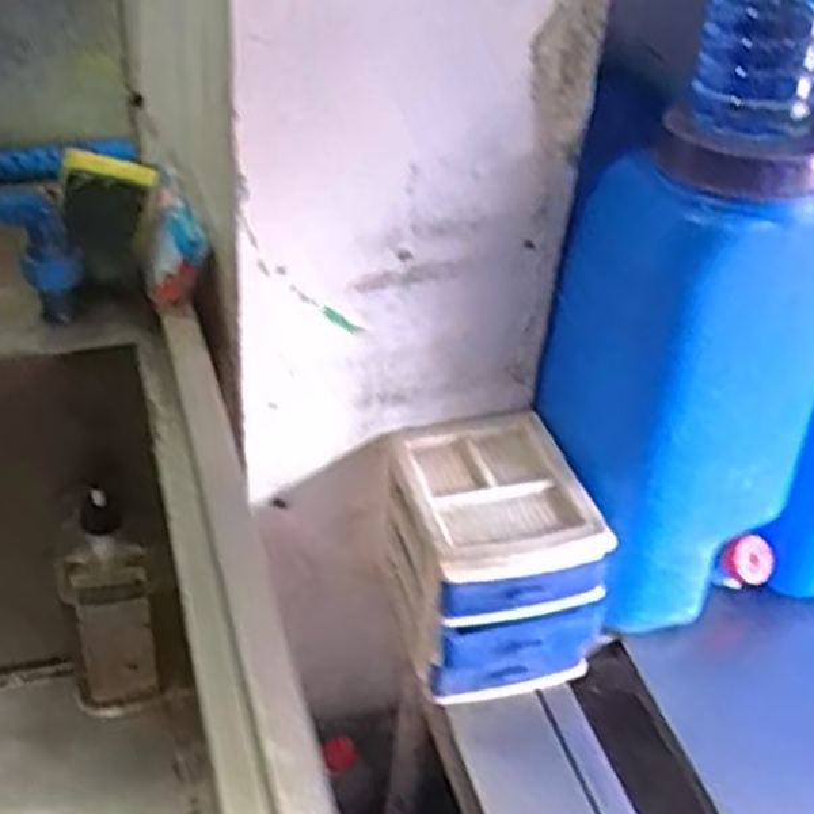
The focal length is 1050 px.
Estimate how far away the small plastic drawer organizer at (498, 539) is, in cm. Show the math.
Edge pixels: (499, 414), (498, 698)
Real size: about 23.3 cm
Apparent size = sqrt((499 - 498)^2 + (698 - 414)^2) = 284 px
Depth = focal length * real size / apparent size = 1050 * 23.3 / 284 = 86.1 cm
